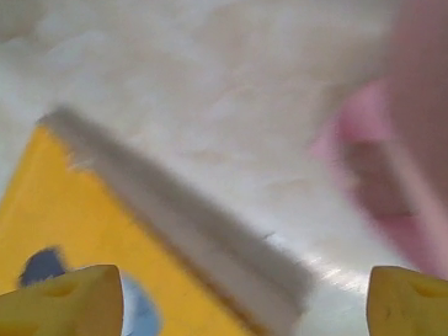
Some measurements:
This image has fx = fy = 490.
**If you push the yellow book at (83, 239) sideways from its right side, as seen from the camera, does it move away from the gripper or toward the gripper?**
away from the gripper

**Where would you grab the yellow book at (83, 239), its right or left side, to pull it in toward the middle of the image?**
right

